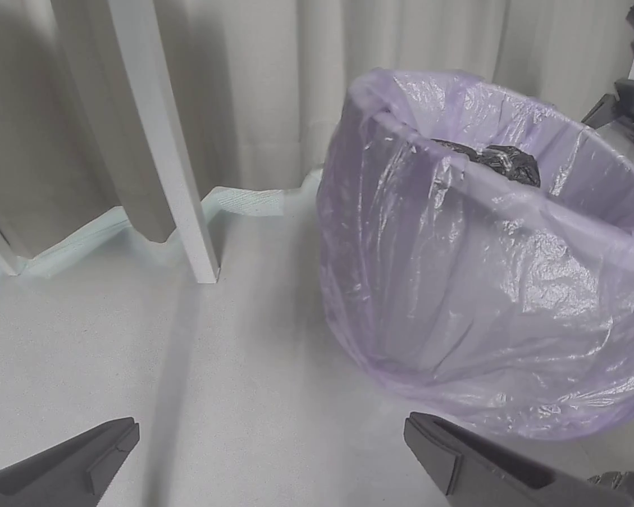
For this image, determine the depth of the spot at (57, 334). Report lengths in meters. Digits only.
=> 0.276
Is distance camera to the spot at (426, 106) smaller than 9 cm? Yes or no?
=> No.
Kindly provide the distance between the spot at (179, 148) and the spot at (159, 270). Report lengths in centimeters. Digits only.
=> 20.4
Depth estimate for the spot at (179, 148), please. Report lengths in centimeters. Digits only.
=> 23.3
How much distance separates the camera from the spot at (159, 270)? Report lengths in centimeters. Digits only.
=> 36.7
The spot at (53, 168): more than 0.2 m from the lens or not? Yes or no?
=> Yes.
